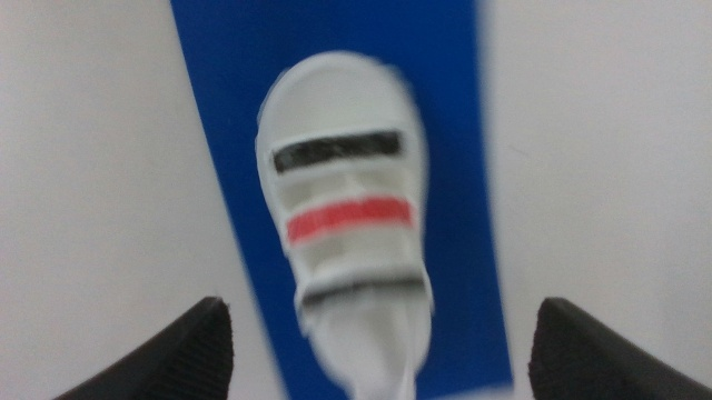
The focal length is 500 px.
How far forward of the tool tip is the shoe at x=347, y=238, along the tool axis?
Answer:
roughly 57mm
